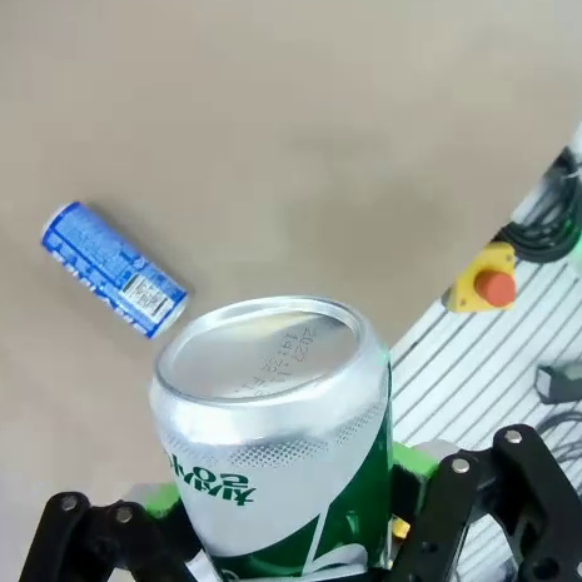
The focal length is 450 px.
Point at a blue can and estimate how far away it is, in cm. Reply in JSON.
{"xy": [109, 265], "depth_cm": 35.9}
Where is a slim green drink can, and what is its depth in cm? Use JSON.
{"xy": [270, 387], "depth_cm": 8.6}
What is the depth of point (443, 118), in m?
0.36
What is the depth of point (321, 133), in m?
0.37
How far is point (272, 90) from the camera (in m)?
0.37
